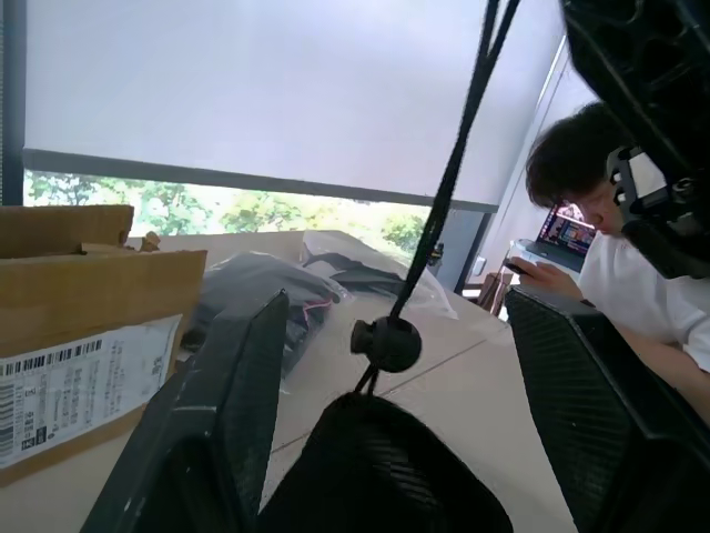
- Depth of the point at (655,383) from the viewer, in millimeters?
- about 62 mm
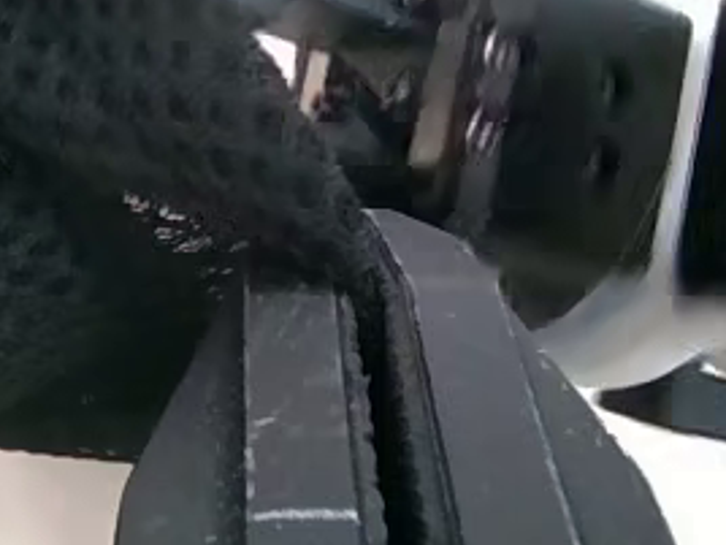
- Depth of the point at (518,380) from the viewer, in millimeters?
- about 73 mm
